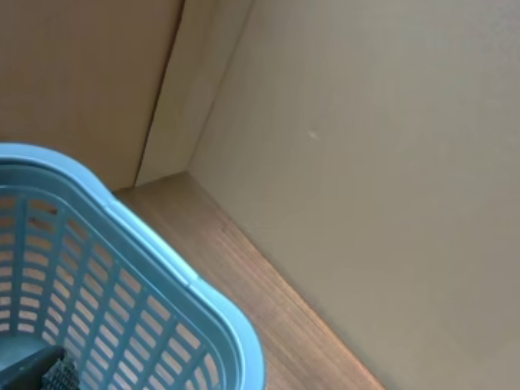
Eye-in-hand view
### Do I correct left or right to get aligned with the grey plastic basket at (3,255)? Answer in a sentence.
Pretty sure it's left.

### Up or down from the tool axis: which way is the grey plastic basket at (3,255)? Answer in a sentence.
The gripper should go down.

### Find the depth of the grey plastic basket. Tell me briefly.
Depth: 0.436 meters.

